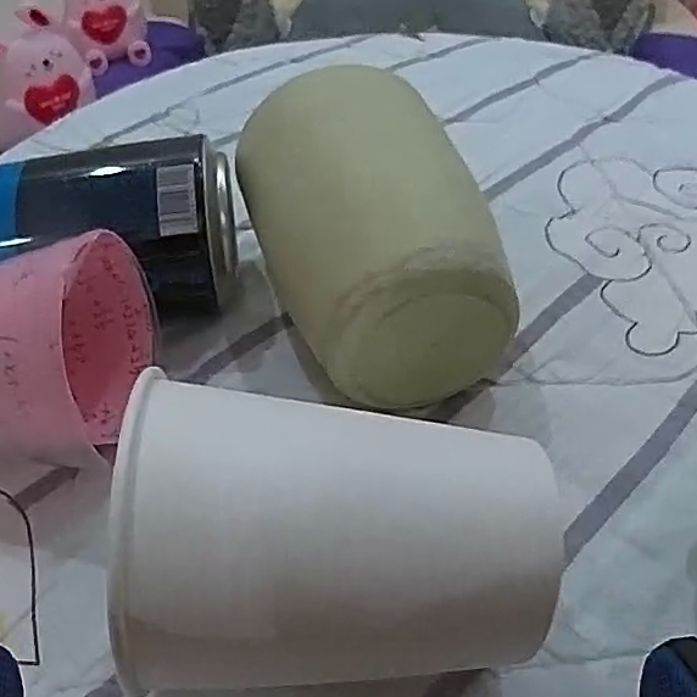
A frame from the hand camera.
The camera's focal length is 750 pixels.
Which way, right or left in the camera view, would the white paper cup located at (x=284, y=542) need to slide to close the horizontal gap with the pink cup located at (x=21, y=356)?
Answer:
Left
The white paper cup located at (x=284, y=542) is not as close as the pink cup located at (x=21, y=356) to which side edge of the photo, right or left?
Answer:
Left
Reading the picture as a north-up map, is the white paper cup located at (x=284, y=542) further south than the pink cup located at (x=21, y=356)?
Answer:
Yes
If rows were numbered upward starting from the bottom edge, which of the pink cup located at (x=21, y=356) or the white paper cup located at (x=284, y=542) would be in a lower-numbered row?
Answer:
The white paper cup
